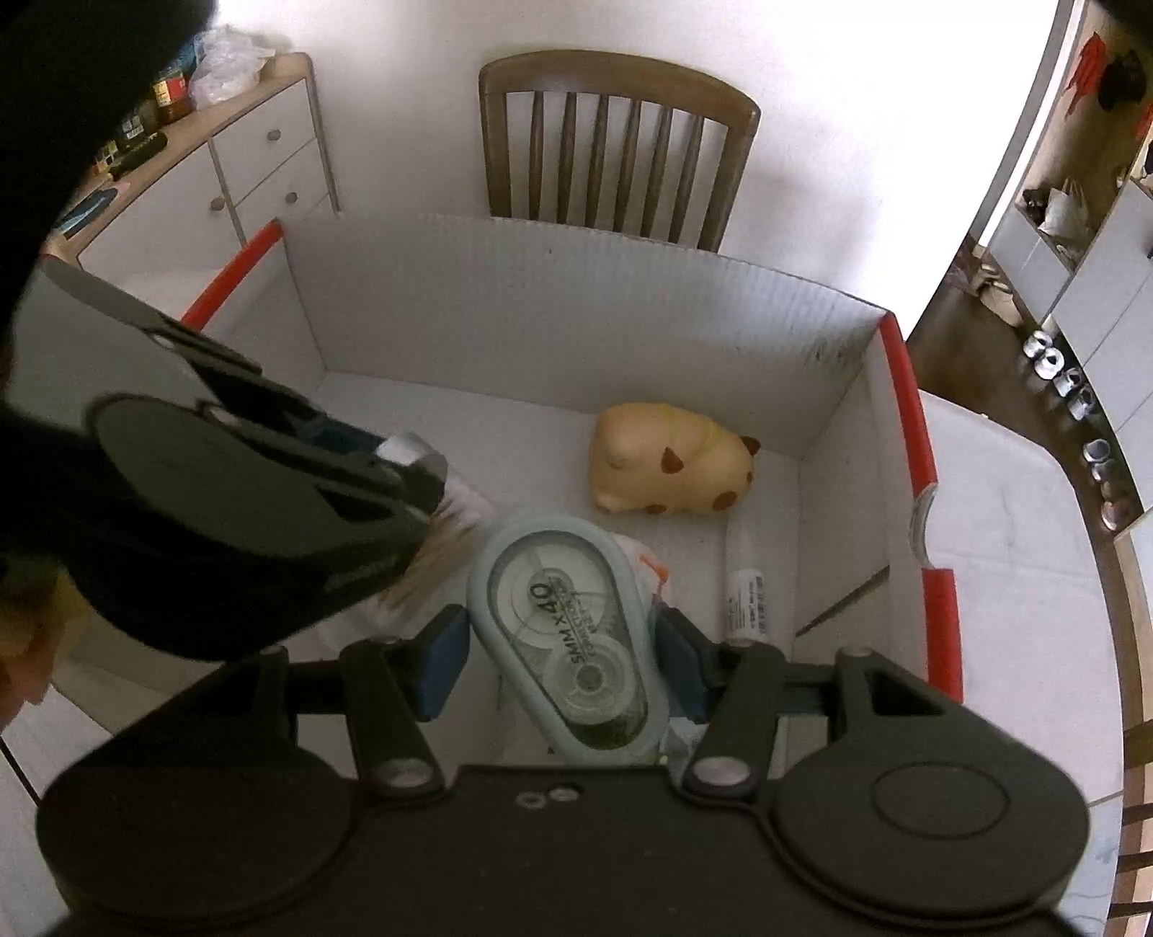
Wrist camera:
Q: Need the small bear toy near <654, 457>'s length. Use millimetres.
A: 71 mm
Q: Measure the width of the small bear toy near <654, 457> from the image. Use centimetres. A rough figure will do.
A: 4 cm
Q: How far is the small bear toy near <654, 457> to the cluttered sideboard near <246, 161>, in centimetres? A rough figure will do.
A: 84 cm
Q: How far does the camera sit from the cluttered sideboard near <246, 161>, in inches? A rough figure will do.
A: 24 in
